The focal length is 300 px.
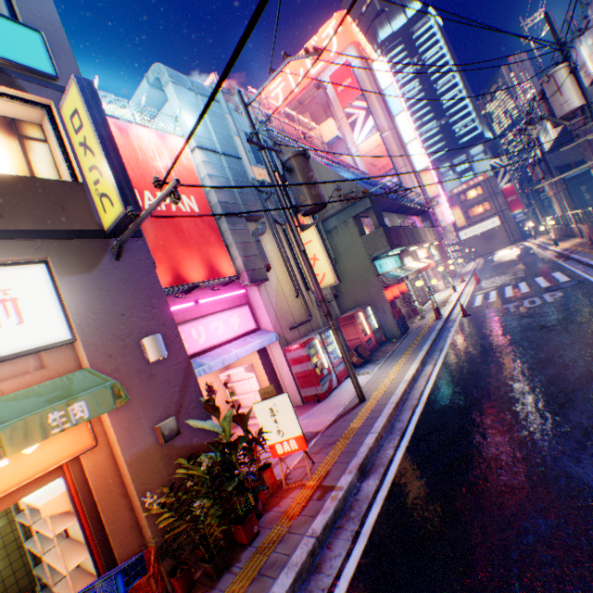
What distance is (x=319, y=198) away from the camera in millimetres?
8047

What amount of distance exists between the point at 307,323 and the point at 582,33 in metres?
16.9

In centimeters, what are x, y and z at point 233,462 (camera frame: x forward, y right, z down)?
(539, -114, 302)

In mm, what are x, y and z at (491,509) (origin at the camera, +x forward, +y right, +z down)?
(3912, 2573, 2806)

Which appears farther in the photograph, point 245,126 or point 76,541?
point 245,126

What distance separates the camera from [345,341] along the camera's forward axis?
14.1 m

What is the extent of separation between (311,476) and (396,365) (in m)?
5.88

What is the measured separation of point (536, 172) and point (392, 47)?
77867 mm

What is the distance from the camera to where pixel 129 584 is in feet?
11.6

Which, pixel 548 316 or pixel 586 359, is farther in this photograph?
pixel 548 316

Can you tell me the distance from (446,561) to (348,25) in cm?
4582

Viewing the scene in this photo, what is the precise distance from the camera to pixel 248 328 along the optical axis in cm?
1029

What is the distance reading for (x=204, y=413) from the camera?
18.6ft

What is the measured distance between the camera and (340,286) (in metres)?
16.3

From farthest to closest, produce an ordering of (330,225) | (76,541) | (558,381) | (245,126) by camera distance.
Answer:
(330,225) > (245,126) > (558,381) > (76,541)

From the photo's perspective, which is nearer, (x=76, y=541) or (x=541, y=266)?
(x=76, y=541)

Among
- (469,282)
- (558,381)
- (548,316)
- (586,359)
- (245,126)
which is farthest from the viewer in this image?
(469,282)

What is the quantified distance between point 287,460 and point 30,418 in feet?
16.9

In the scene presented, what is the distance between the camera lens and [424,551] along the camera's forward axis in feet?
12.1

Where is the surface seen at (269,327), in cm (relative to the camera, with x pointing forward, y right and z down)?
(1070, -99, 112)

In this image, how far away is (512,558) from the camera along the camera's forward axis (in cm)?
324

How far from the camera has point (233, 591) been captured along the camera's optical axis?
13.0ft

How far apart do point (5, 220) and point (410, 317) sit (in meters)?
18.8
